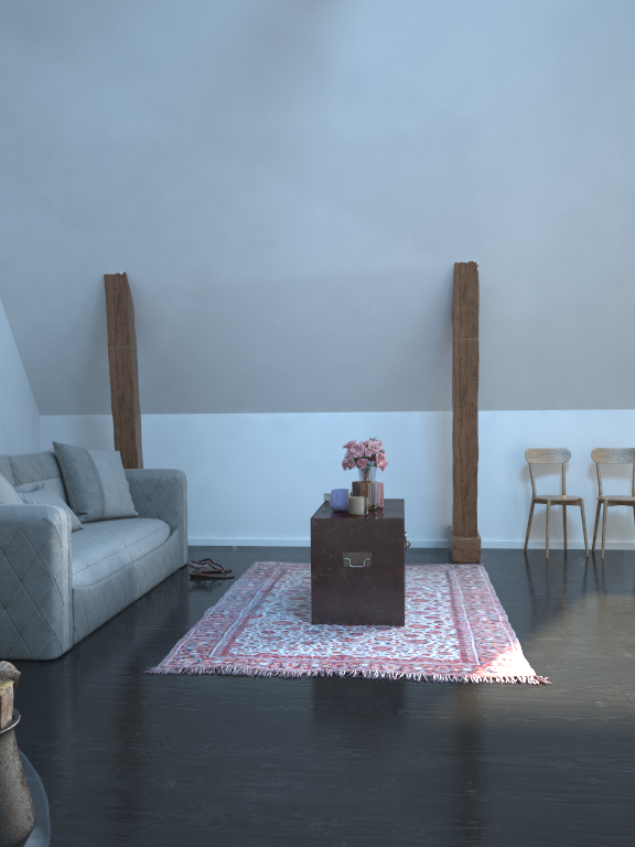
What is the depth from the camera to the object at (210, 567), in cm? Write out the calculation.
Opposite edges: (189, 570), (231, 570)
Real span parallel to the image plane ≈ 25.7 cm
Span in pixels = 231 - 189 = 42 px
Focal length ≈ 980 px
Depth = focal length × real span / span in pixels = 980 × 25.7 / 42 = 599.7 cm
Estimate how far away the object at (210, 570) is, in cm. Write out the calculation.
Opposite edges: (188, 569), (231, 570)
Real span parallel to the image plane ≈ 25.1 cm
Span in pixels = √((231 - 188)² + (570 - 569)²) = 43 px
Depth = focal length × real span / span in pixels = 980 × 25.1 / 43 = 572.0 cm
